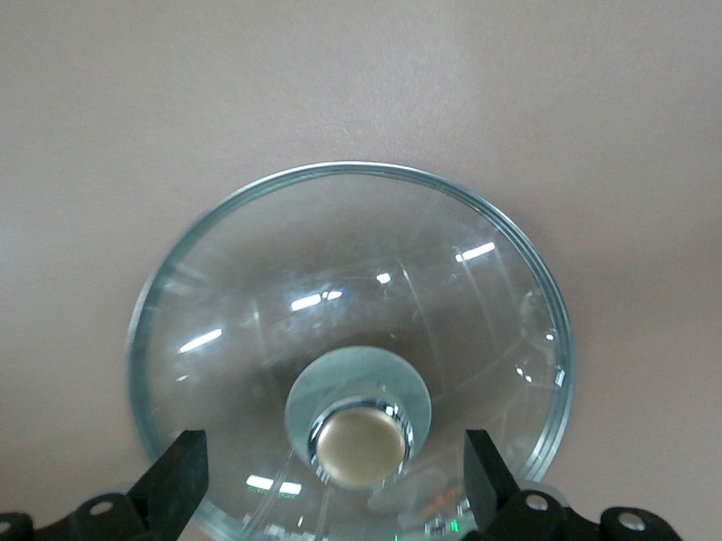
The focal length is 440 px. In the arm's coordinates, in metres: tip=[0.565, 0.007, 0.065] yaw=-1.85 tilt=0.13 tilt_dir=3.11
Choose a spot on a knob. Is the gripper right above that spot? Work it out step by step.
Knob: at (361, 446)
Spot straight below the gripper: (338, 422)
Offset right in the image ≈ 0.009 m
Offset up in the image ≈ -0.011 m
Image right, in the arm's axes = (cos(yaw), sin(yaw)) = (cos(-1.85), sin(-1.85)) = (-0.276, -0.961)
Image up, in the arm's axes = (-sin(yaw), cos(yaw)) = (0.961, -0.276)
Move = offset right × image right + offset up × image up = 0.009 × (-0.276, -0.961) + (-0.011) × (0.961, -0.276) = (-0.013, -0.006) m
Target = tip + move = (0.565, 0.007) + (-0.013, -0.006) = (0.552, 0.001) m
Length of the move = √((-0.013)² + (-0.006)²) = 0.014 m
Lined up (within 0.02 m)? 0.014 < 0.02, so yes
